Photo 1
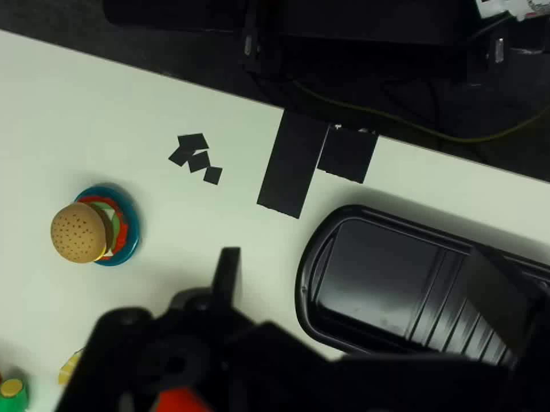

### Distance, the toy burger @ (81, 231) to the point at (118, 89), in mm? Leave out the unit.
170

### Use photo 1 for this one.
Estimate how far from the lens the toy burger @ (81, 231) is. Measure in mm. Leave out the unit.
460

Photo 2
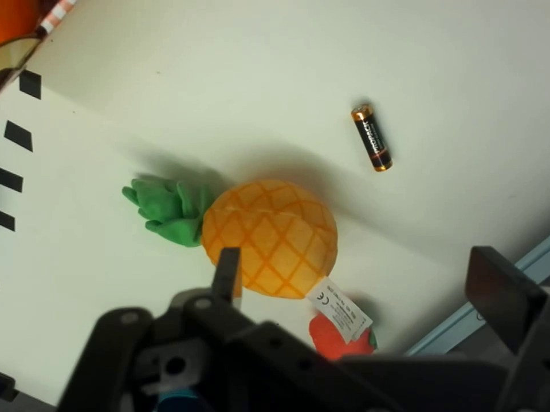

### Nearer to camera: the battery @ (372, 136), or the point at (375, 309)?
battery @ (372, 136)

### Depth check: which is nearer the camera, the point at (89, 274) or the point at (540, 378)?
point at (540, 378)

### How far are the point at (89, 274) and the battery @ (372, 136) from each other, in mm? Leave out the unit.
313

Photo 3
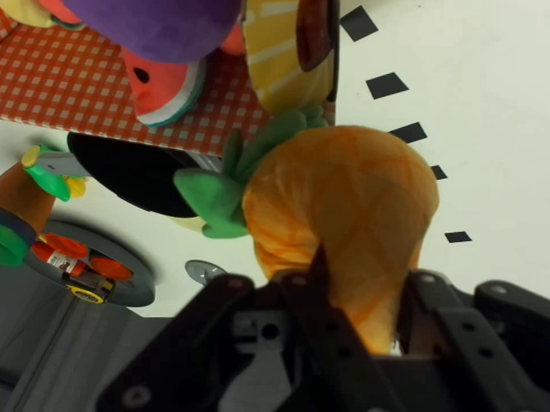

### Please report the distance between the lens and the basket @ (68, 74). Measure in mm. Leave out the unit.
282

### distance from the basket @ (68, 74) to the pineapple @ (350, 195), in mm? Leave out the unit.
235

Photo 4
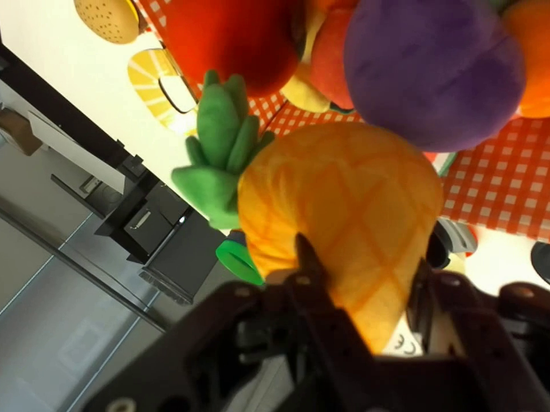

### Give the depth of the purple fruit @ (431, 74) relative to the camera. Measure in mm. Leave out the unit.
151

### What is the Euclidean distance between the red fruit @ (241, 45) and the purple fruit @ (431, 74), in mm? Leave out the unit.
96

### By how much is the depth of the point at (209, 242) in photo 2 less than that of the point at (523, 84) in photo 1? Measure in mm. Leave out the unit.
798

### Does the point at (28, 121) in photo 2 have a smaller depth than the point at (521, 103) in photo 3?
no

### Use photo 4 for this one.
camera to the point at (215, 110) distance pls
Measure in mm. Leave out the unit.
186

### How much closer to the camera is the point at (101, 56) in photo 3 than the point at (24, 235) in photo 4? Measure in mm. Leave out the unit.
2153

